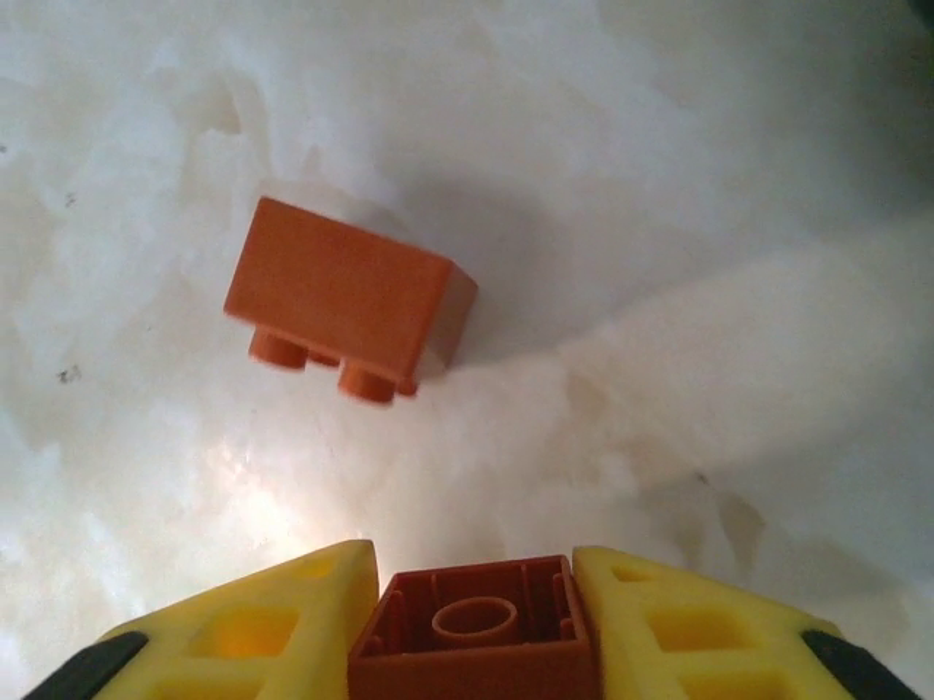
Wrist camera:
### From the tips of the fingers, how far is it to the held orange-brown lego at [475, 635]?
~1.4 cm

### In the tool frame, where vertically is the loose orange-brown lego at [352, 299] compared with the gripper's line of pointing?
up: 4.3 cm

### How much further along its pointing direction must the tool tip go to reach the level of the loose orange-brown lego at [352, 299]?
~1.1 cm

### Estimate the left/right move needed to align the gripper with the loose orange-brown lego at [352, 299].
left: 1.7 cm

